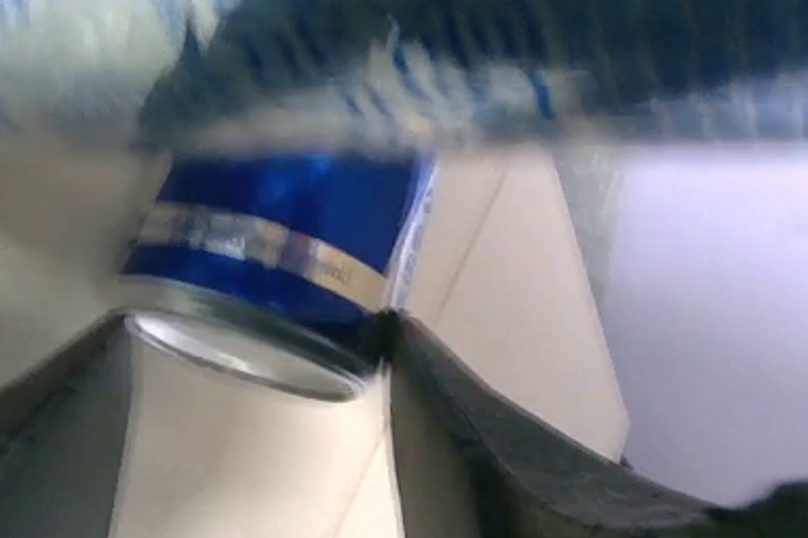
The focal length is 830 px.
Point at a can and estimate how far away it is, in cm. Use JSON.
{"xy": [262, 269], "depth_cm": 12.1}
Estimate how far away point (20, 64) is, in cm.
8.0
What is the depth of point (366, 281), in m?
0.128
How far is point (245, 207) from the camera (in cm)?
12.3
